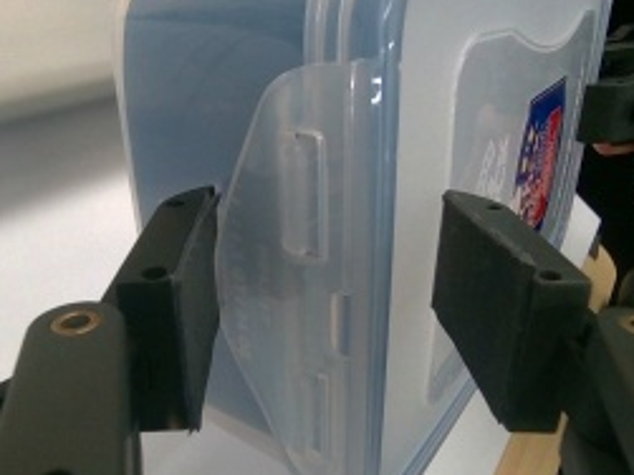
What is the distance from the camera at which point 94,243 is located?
218 mm

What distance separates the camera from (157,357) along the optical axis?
3.14 inches

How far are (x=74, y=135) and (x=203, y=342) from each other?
185 mm

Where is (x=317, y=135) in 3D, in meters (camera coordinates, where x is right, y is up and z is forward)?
(0.000, 0.019, 0.104)

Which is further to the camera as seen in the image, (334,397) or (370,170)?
(334,397)

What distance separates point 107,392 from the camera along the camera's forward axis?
60 millimetres

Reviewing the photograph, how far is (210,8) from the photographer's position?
0.381 ft

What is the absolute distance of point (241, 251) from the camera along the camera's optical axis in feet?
0.425

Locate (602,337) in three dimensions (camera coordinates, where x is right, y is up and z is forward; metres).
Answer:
(0.037, -0.013, 0.071)

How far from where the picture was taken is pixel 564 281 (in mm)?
79

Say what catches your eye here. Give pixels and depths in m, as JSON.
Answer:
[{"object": "container", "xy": [213, 84], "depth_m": 0.123}]

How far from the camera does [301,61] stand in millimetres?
104

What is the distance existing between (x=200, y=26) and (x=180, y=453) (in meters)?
0.143

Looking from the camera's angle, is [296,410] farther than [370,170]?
Yes

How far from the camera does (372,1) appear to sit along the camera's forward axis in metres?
0.095

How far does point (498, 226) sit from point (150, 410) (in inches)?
2.55

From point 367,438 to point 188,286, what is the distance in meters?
0.070

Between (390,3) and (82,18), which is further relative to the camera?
(82,18)
